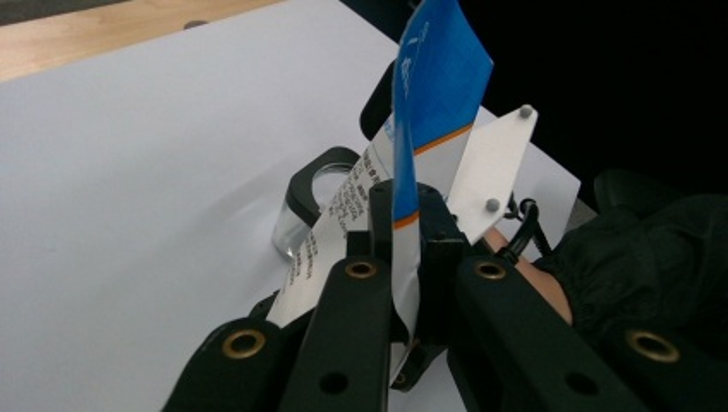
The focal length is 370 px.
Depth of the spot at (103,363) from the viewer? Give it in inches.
9.1 inches
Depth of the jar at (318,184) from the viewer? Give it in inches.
11.1 inches
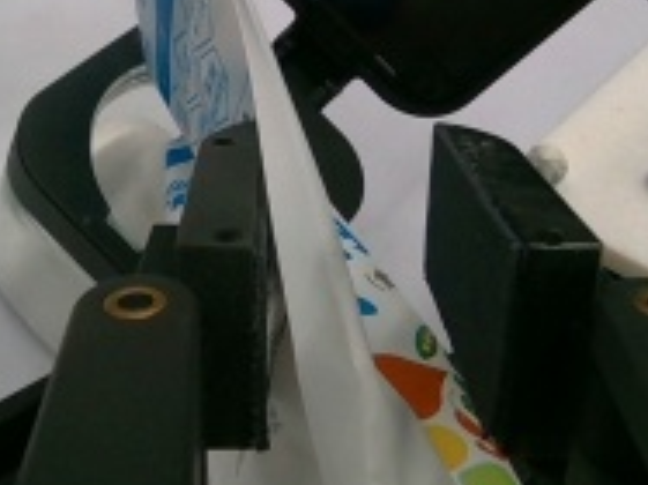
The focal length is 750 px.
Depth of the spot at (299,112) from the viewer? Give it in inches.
7.8 inches
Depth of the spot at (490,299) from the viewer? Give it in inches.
3.4 inches
